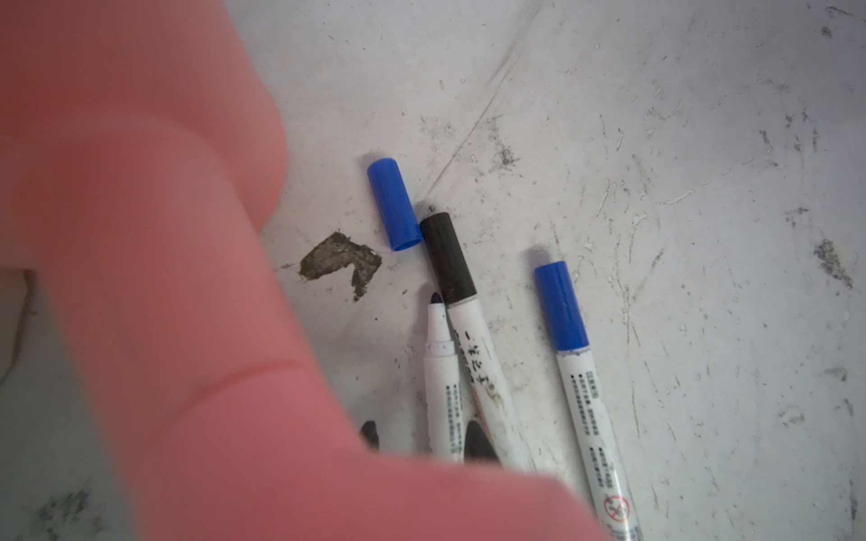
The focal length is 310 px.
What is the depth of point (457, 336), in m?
0.120
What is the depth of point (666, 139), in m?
0.160
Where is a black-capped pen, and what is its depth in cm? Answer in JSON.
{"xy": [472, 346], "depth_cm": 11.7}
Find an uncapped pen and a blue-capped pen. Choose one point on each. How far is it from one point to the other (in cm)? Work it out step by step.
Uncapped pen: at (442, 374), depth ≈ 12.4 cm
Blue-capped pen: at (581, 402), depth ≈ 12.0 cm
Offset across the image ≈ 5.5 cm
Depth offset = 12.4 − 12.0 = 0.4 cm
Total distance = √(offset across the image² + depth offset²) = √(5.5² + 0.4²) = 5.5 cm
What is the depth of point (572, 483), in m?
0.127
